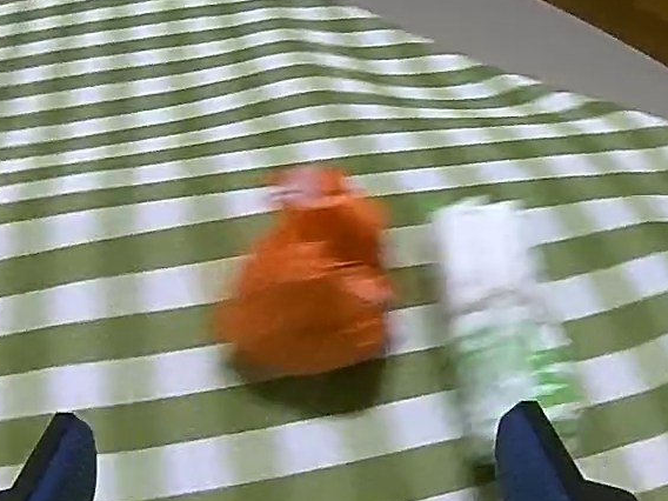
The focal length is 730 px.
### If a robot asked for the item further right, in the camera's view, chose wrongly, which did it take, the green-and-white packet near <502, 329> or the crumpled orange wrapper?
the crumpled orange wrapper

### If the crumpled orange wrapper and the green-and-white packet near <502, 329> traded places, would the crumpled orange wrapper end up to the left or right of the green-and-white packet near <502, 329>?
right

